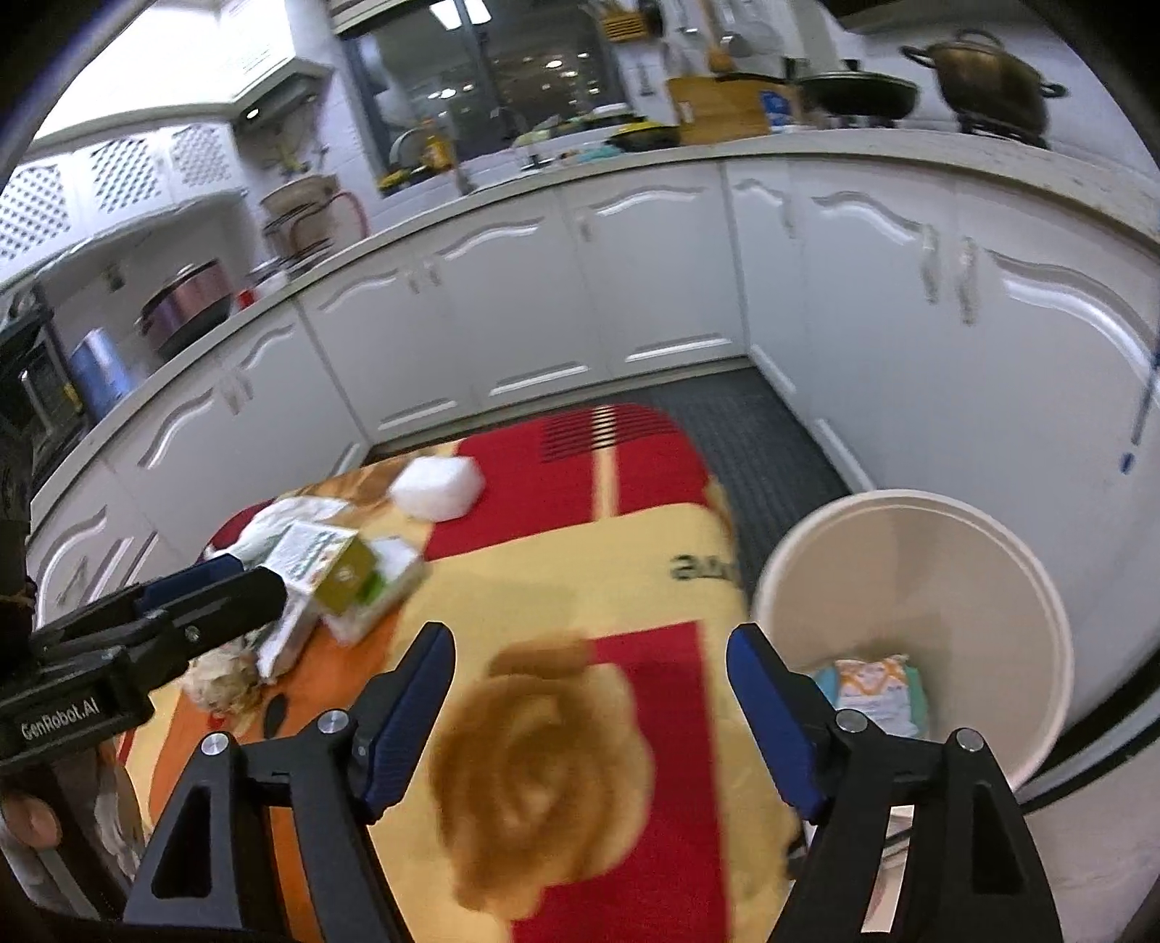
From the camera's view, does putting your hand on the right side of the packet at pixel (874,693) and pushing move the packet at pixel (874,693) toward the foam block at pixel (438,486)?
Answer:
yes
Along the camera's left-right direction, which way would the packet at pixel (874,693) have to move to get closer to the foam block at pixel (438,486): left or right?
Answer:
left
